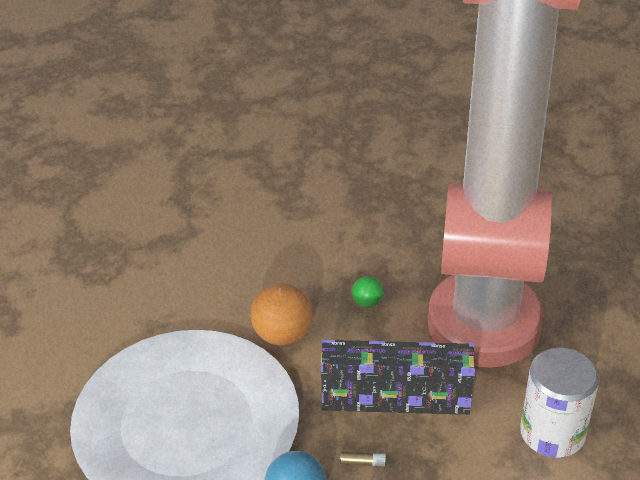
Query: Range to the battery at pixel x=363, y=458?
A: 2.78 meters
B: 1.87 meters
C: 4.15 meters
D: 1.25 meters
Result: D
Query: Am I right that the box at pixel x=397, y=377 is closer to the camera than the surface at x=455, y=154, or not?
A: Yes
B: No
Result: A
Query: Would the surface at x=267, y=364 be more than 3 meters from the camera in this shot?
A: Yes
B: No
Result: B
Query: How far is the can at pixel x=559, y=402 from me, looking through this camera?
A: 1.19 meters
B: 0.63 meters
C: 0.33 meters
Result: A
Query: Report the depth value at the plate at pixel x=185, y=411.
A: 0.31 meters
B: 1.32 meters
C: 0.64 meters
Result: B
